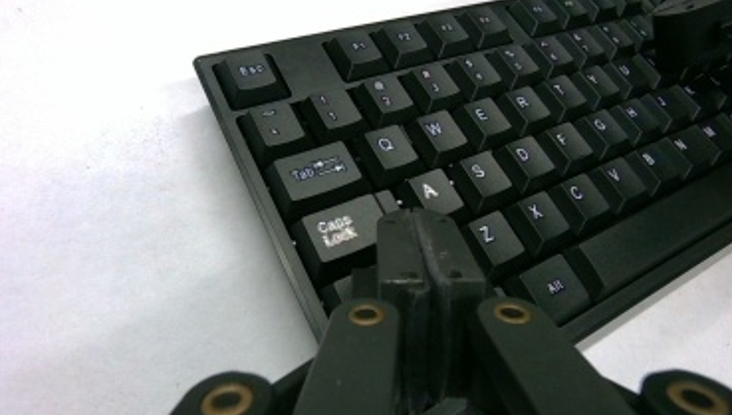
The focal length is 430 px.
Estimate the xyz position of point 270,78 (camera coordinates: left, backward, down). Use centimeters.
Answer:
(2.9, -13.5, -4.0)

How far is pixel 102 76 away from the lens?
0.497 ft

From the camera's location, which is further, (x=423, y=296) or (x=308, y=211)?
(x=308, y=211)

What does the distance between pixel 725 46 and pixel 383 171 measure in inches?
5.87

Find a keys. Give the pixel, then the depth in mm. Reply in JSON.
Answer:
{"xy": [431, 189], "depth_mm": 126}

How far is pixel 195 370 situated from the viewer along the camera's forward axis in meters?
0.109

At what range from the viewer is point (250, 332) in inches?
4.61

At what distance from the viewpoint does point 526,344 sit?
59 millimetres

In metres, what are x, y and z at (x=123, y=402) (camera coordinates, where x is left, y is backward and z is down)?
(0.058, -0.103, 0.047)

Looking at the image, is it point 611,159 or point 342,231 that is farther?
point 611,159

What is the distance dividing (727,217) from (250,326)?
0.163 m

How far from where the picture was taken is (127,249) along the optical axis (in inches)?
4.83

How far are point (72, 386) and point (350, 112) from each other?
102mm

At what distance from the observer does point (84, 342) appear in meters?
0.108

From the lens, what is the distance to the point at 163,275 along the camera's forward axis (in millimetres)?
121

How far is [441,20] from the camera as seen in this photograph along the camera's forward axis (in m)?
0.163

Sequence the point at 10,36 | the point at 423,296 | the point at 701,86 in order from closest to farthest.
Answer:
the point at 423,296 → the point at 10,36 → the point at 701,86
